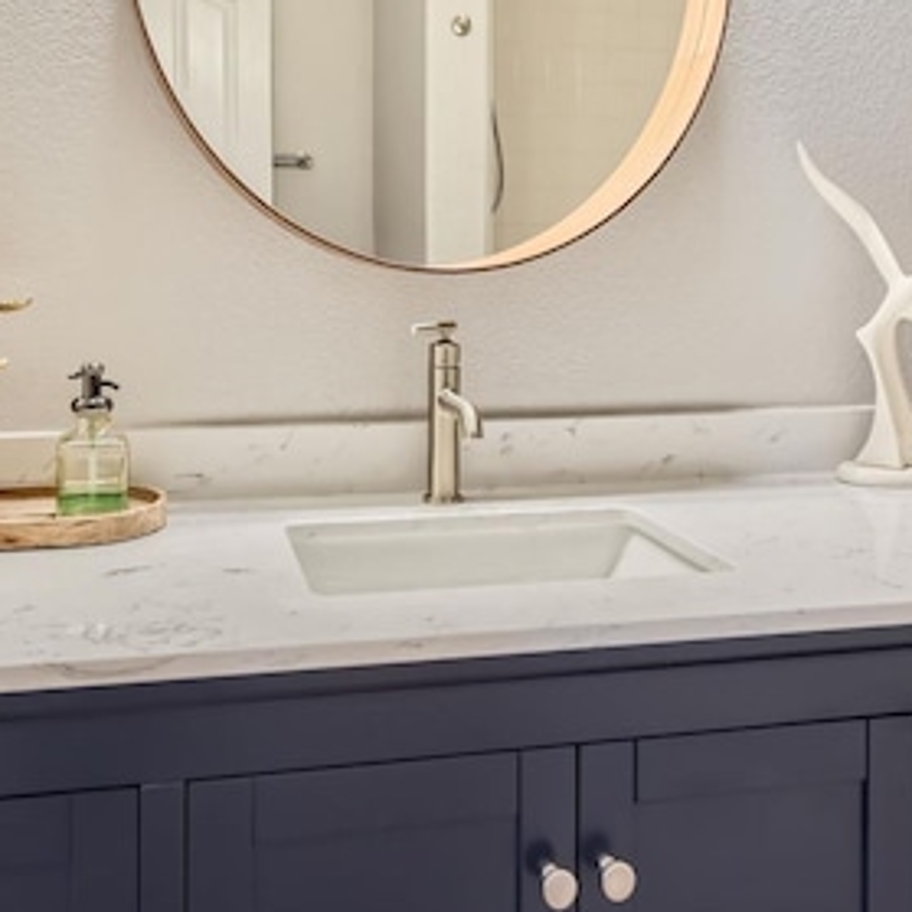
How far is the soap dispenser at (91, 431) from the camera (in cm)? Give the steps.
Endpoints: (93, 362), (92, 514)
Physical size ≈ 16.0 cm
Size in pixels = √((93 - 92)² + (514 - 362)²) = 152 px
Focal length ≈ 1240 px
Distance from the camera = focal length · physical size / size in pixels = 1240 · 16.0 / 152 = 130.5 cm
